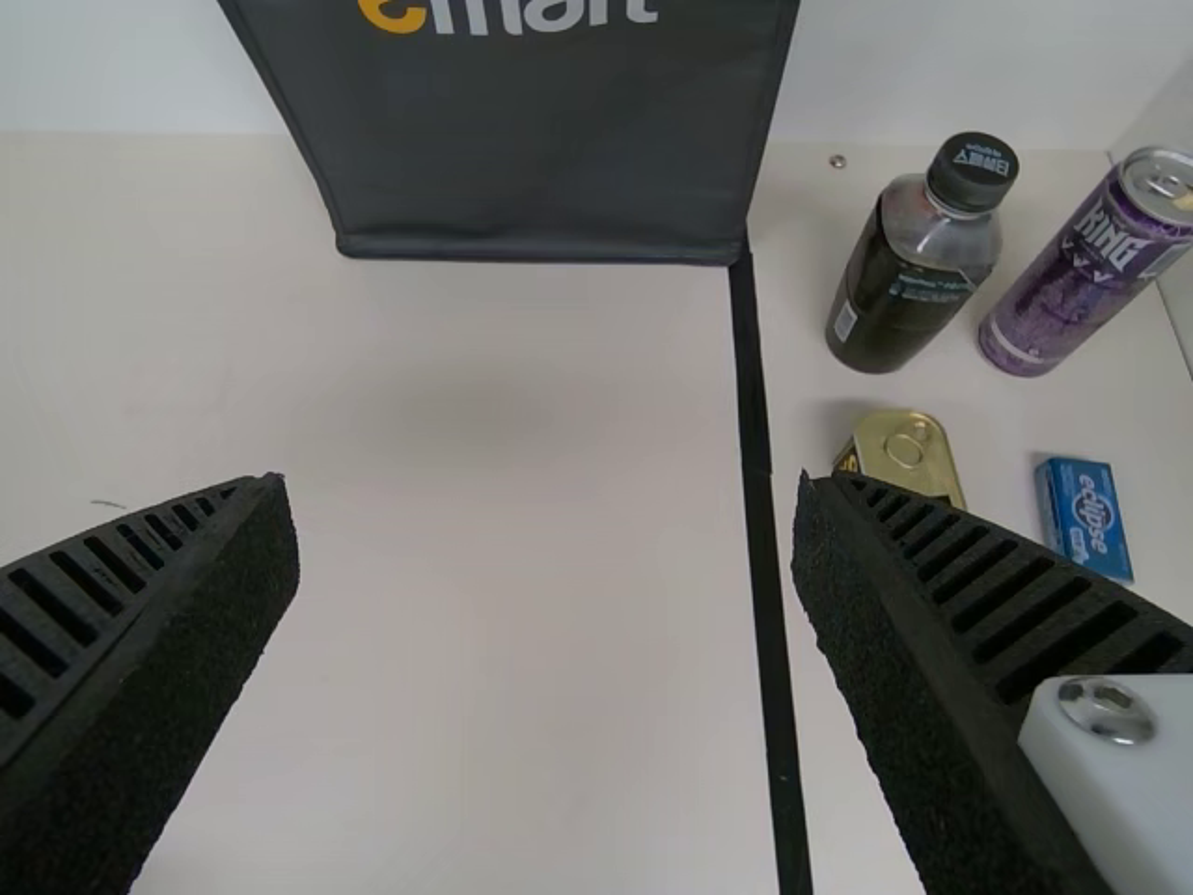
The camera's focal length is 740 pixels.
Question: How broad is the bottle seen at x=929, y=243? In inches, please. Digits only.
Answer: 2.8

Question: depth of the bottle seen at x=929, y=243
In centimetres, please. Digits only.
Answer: 39.5

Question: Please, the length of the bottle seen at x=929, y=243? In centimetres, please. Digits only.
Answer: 16.1

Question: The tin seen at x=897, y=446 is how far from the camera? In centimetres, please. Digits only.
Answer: 43.2

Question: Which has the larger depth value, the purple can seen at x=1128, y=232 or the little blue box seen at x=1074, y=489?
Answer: little blue box

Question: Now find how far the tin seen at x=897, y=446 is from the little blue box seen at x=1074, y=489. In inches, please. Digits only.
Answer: 4.9

